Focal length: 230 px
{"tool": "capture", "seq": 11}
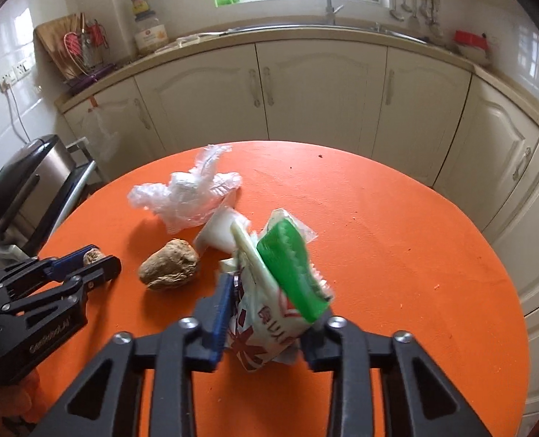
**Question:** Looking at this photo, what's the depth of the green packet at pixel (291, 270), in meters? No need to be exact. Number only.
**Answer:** 0.08

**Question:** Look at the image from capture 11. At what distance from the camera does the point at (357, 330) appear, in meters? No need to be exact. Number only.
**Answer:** 0.07

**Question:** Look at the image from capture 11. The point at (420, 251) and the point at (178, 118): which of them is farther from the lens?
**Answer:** point at (178, 118)

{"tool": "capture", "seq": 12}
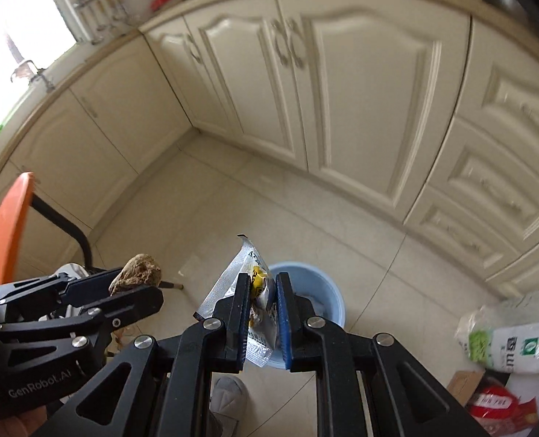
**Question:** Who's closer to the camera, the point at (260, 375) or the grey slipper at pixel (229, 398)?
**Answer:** grey slipper at pixel (229, 398)

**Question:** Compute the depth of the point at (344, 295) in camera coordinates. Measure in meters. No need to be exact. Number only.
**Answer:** 0.72

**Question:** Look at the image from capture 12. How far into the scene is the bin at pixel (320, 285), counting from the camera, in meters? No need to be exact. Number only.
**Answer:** 0.57

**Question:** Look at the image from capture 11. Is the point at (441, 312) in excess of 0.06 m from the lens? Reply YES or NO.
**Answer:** YES

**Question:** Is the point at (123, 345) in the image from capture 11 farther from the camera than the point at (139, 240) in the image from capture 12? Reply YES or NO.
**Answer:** NO

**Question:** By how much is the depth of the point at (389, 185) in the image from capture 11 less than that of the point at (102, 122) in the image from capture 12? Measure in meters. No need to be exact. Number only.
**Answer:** 0.60

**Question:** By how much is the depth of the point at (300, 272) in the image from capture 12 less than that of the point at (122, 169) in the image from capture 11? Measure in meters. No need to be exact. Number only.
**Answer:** 0.32

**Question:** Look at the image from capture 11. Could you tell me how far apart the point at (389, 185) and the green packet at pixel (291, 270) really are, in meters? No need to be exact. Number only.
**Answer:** 0.16

